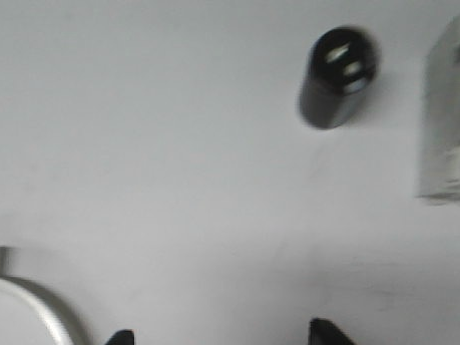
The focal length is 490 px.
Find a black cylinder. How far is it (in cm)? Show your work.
Location: (343, 60)
Endpoints: (307, 70), (368, 85)
Apparent size = √((368 − 307)² + (85 − 70)²) = 63 px
Real size ≈ 2.7 cm
Distance from the camera = focal length × real size ÷ apparent size = 490 × 2.7 ÷ 63 = 21.0 cm
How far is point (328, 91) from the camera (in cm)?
21.8
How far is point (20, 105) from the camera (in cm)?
26.7
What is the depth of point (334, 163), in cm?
25.6
